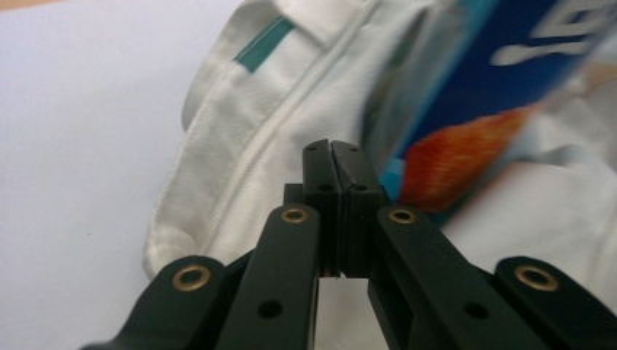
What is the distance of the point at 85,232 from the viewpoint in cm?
17.3

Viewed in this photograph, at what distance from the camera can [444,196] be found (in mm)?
156

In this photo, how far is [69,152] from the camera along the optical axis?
19.9 centimetres

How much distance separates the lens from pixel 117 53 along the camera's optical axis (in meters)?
0.25

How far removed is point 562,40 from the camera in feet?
0.30

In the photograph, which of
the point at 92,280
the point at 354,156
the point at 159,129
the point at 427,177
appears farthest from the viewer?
the point at 159,129

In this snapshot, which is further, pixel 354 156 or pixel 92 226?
pixel 92 226

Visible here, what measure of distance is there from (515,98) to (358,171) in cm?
6.2

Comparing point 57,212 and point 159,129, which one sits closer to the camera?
point 57,212

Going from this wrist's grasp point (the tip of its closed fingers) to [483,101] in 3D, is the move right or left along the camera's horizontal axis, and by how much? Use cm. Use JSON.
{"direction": "right", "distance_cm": 4.7}

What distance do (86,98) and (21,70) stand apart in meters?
0.06

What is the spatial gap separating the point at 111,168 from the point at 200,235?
11.1 centimetres

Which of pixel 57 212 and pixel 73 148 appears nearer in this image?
pixel 57 212

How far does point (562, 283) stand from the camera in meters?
0.06

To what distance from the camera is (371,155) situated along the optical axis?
0.12 meters

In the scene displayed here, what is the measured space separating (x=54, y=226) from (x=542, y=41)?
232 millimetres

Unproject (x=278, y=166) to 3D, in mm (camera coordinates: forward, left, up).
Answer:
(121, 11, 3)

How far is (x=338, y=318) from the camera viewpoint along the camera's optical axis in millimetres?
167

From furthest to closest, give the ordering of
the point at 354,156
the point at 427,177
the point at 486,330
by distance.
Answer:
1. the point at 427,177
2. the point at 354,156
3. the point at 486,330

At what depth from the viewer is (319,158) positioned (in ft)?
0.34

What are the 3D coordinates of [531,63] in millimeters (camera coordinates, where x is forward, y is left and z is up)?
(94, -67, 34)

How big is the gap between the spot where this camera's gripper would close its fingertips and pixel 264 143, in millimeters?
31

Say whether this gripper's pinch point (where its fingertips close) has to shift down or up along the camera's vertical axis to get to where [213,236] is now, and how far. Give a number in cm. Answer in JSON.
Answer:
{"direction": "down", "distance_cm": 2.2}

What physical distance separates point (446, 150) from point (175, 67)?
0.731 feet

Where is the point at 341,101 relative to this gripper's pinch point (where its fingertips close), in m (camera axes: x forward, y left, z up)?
(0.004, -0.002, 0.029)

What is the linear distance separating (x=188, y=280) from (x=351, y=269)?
0.04 m

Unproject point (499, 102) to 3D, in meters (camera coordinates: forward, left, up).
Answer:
(0.105, -0.064, 0.024)
